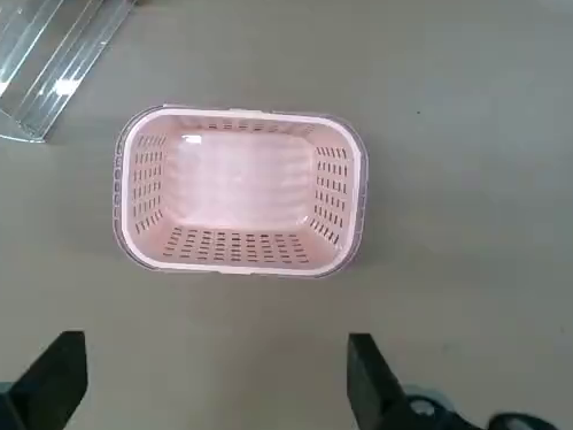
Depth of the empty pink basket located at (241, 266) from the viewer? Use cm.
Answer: 55.4 cm
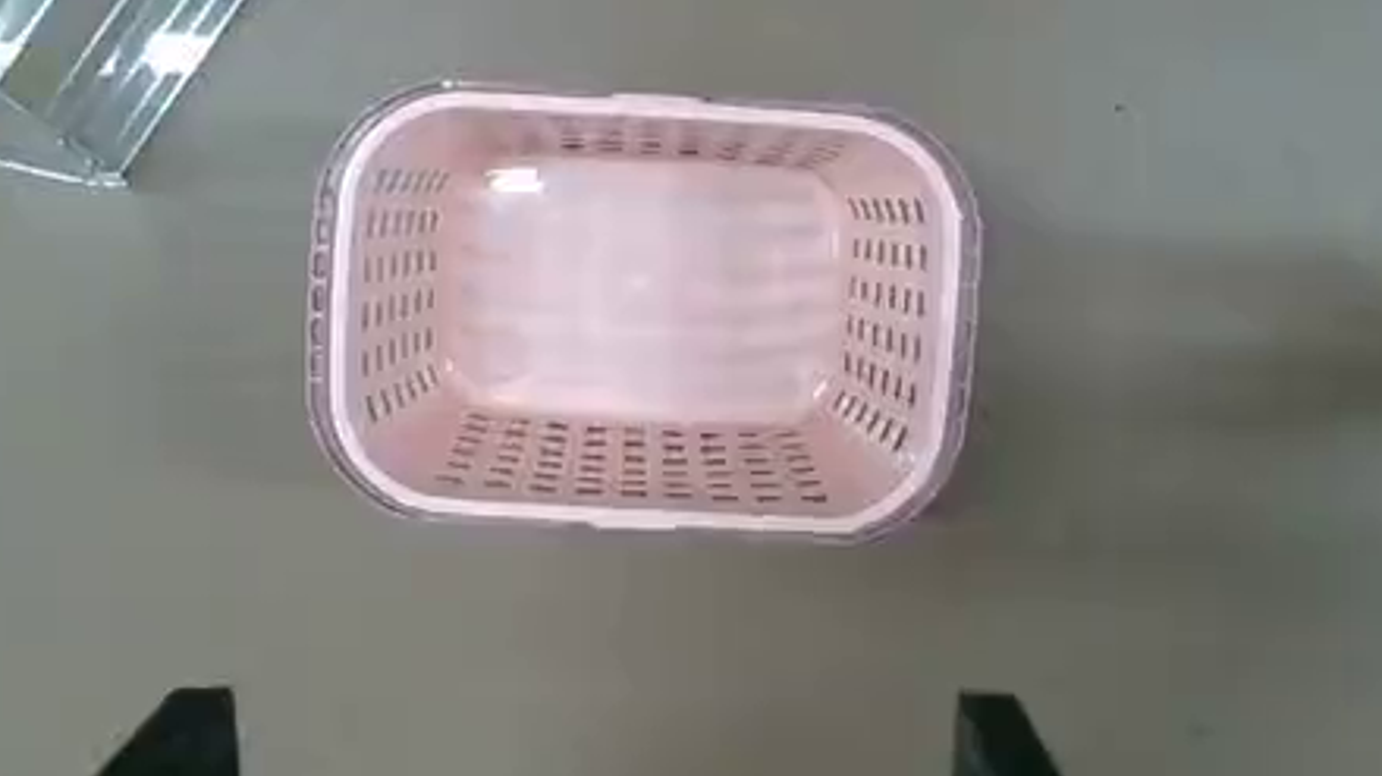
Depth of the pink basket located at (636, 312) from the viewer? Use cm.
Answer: 72.2 cm
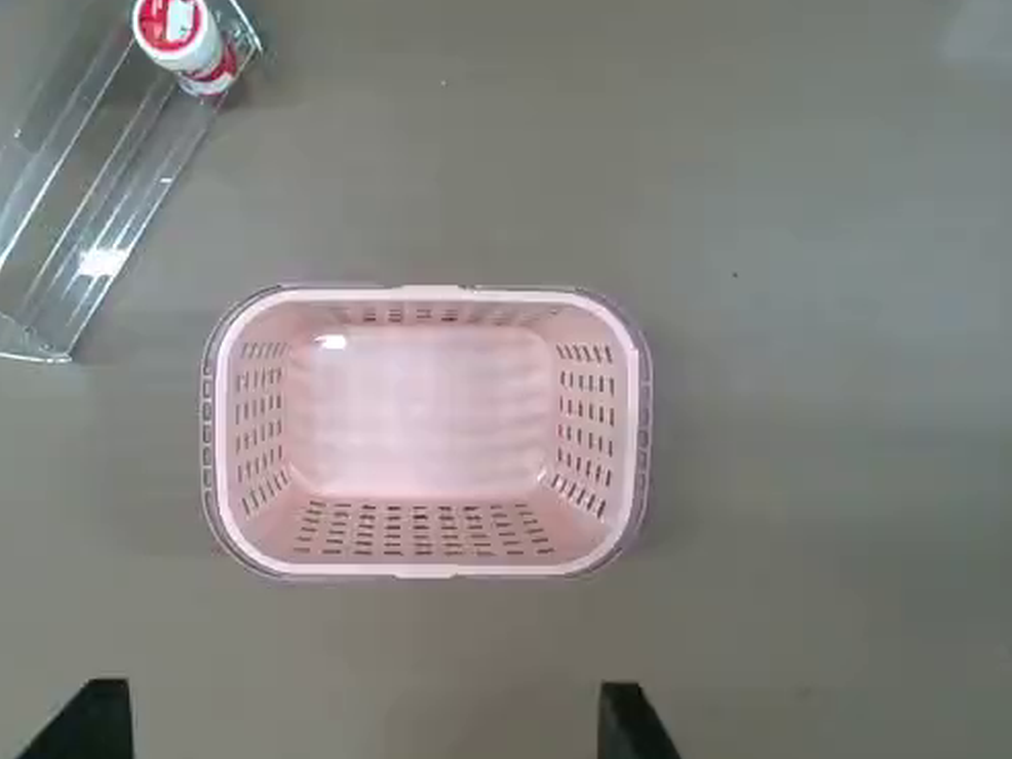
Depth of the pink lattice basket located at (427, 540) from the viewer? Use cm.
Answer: 60.9 cm
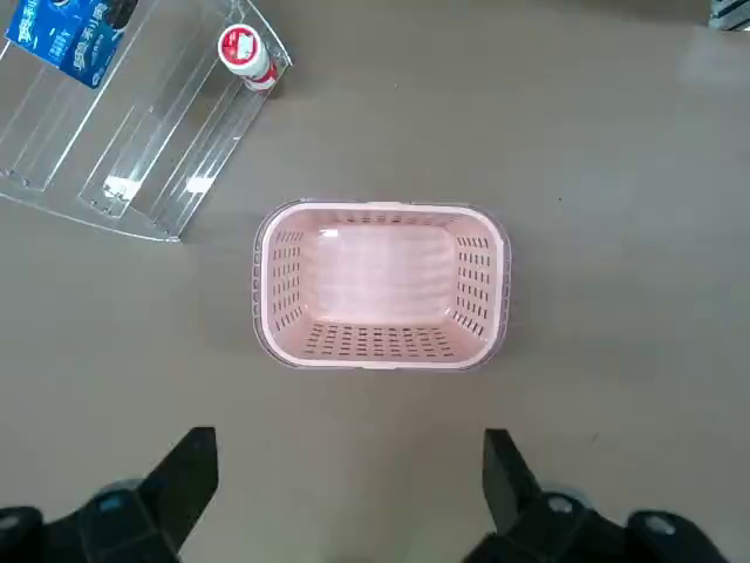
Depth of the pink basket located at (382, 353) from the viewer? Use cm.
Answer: 58.0 cm
